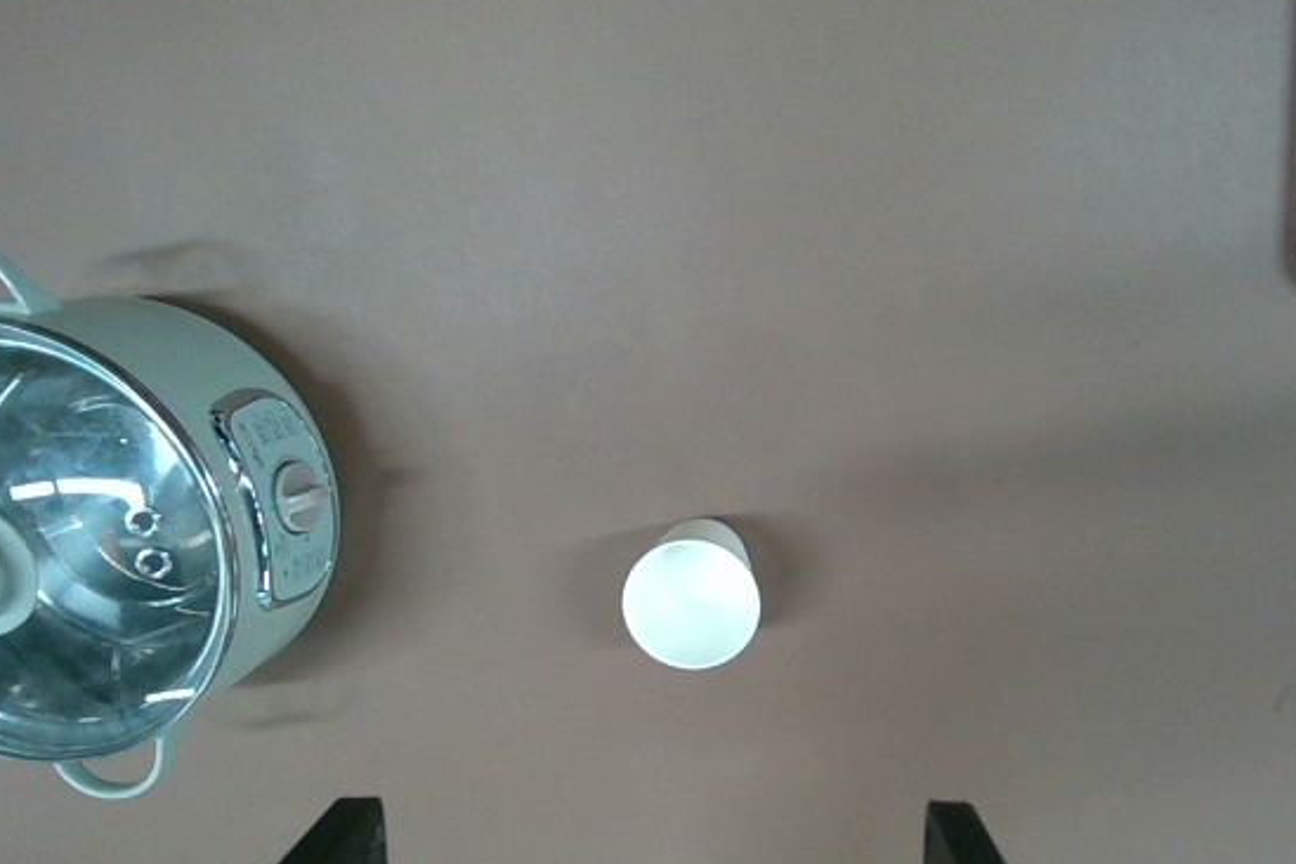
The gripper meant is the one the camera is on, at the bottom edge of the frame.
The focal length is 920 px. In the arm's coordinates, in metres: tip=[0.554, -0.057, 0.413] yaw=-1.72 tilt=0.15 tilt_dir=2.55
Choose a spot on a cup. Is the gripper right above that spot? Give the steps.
Cup: at (692, 591)
Where the gripper would land: (739, 458)
Gap right in the image ≈ -0.024 m
Gap up in the image ≈ -0.060 m
Image right, in the arm's axes = (cos(yaw), sin(yaw)) = (cos(-1.72), sin(-1.72)) = (-0.149, -0.989)
Image up, in the arm's axes = (-sin(yaw), cos(yaw)) = (0.989, -0.149)
Move = gap right × image right + gap up × image up = -0.024 × (-0.149, -0.989) + (-0.060) × (0.989, -0.149) = (-0.056, 0.033) m
Goal = tip + move = (0.554, -0.057) + (-0.056, 0.033) = (0.498, -0.024) m
Length of the move = √((-0.056)² + 0.033²) = 0.065 m
Lined up (within 0.02 m)? 0.065 ≥ 0.02, so no
